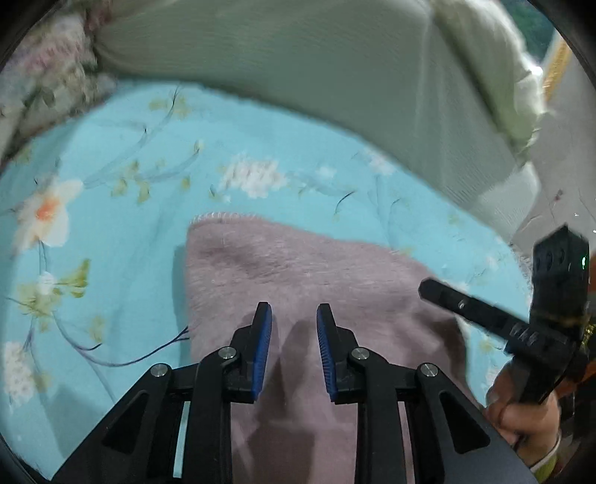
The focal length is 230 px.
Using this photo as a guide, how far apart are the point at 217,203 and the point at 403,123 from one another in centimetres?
36.1

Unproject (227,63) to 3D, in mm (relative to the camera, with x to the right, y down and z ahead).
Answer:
(-100, -287, 256)

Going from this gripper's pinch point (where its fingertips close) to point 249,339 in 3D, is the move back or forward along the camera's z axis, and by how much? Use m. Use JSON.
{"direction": "back", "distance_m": 0.043}

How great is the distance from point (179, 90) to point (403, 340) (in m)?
0.42

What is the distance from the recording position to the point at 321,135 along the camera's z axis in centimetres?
32.4

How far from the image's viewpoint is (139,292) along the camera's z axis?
0.14 m

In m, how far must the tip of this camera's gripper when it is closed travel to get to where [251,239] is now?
0.06

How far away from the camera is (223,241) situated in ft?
0.50

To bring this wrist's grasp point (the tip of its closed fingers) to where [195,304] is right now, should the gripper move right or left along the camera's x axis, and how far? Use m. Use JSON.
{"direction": "left", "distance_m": 0.063}

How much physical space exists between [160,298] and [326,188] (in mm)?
224

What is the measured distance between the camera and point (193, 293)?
0.461 feet

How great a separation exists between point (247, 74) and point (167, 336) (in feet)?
1.18

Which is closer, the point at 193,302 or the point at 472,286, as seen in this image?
the point at 193,302

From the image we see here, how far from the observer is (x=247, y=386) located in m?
0.07

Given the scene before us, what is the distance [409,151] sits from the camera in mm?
388

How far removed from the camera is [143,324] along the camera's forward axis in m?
0.13

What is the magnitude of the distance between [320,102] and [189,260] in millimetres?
322

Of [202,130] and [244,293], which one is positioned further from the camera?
[202,130]

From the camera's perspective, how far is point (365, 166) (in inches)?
13.26

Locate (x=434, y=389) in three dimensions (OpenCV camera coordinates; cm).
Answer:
(4.5, 4.5, 5.4)

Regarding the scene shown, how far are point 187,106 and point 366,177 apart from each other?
28.3 cm

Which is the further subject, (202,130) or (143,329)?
(202,130)

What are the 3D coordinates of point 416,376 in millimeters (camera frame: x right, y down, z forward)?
(43, 44, 63)

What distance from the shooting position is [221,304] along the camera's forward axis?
0.454 ft

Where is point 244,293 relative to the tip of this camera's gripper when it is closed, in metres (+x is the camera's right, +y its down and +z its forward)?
(-0.031, -0.007, 0.015)

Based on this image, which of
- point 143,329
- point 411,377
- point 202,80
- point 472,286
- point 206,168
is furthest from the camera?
point 472,286

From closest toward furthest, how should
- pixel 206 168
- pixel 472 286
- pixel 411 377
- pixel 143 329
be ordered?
pixel 411 377, pixel 143 329, pixel 206 168, pixel 472 286
